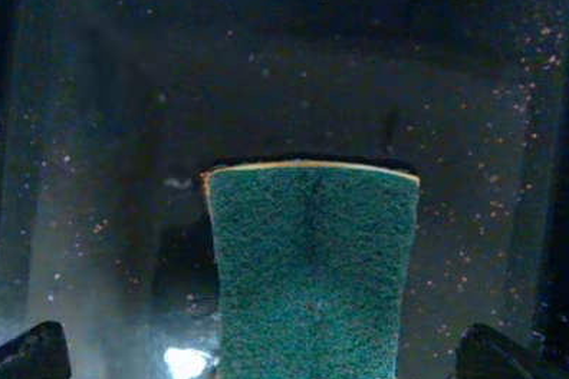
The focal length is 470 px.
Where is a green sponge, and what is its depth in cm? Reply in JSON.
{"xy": [312, 218], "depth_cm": 13.6}
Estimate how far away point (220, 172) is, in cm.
13.9
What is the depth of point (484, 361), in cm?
8.6
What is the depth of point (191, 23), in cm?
14.0
